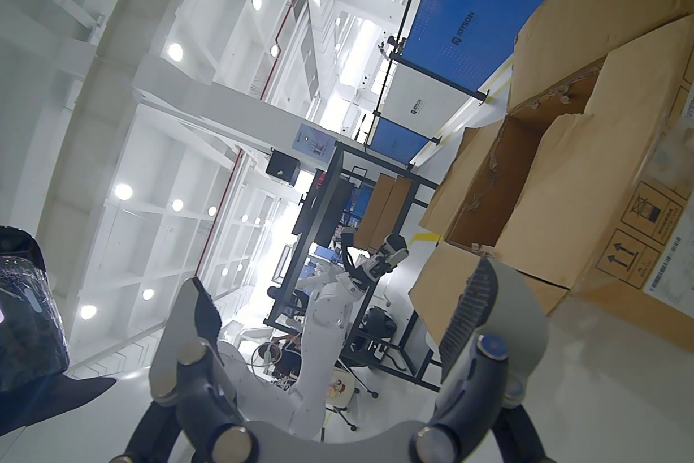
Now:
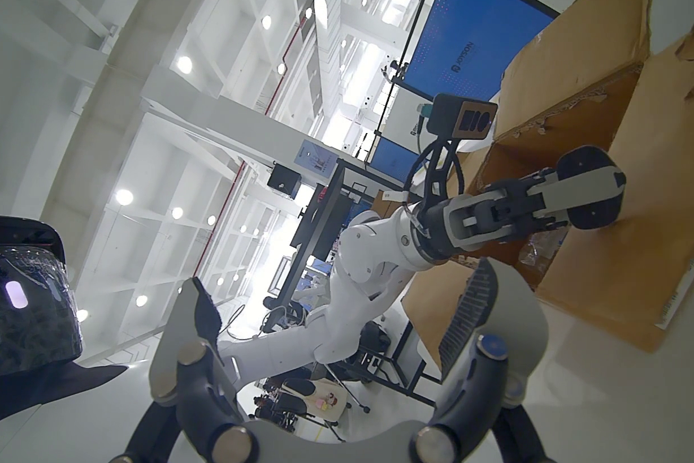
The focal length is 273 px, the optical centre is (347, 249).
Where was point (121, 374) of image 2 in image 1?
[111, 387]
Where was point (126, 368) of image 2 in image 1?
[116, 380]
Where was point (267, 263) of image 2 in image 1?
[270, 252]
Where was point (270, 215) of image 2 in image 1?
[271, 204]
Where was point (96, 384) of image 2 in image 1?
[84, 401]
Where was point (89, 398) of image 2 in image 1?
[75, 417]
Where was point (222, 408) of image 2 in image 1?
on the gripper
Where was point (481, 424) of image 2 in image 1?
on the gripper
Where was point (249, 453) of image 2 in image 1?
on the gripper
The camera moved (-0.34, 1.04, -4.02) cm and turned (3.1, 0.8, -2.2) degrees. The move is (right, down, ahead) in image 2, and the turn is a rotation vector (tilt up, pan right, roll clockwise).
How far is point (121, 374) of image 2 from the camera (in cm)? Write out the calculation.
Match in image 1: (111, 387)
Lens distortion: too large to triangulate
Depth ~ 34.1 cm
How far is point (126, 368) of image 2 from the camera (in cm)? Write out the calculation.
Match in image 1: (116, 380)
Lens distortion: too large to triangulate
Depth ~ 35.4 cm
